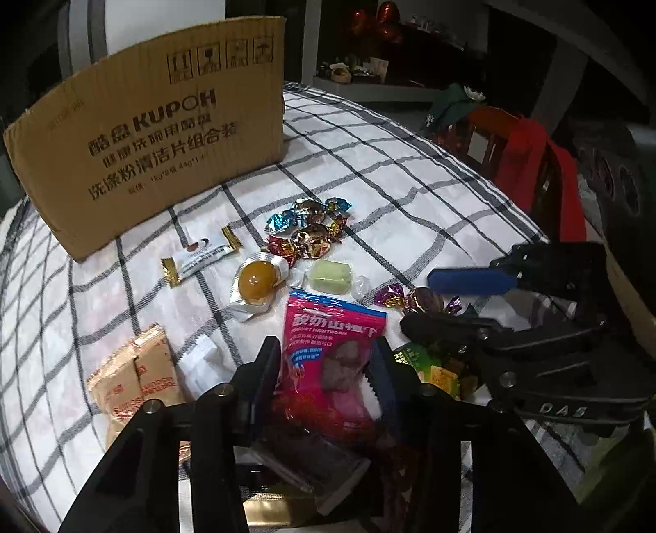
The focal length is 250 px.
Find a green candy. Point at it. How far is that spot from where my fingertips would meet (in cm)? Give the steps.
Where the fingertips would meet: at (324, 344), depth: about 13.1 cm
Green candy: at (330, 276), depth: about 15.3 cm
Ahead = object depth - fingertip depth = 15.3 - 13.1 = 2.2 cm
Right of the fingertips: about 0.3 cm
Down from the fingertips: about -3.6 cm
Distance = sqrt(ahead^2 + right^2 + down^2) = sqrt(2.2^2 + 0.3^2 + (-3.6)^2) = 4.2 cm
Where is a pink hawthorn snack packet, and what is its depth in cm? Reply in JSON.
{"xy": [332, 344], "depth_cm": 11.8}
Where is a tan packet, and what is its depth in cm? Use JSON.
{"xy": [135, 376], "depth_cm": 8.9}
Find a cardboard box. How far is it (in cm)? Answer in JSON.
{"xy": [156, 151], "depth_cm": 14.1}
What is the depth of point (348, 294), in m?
0.16
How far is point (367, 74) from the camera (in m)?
1.75
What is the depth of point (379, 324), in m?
0.13
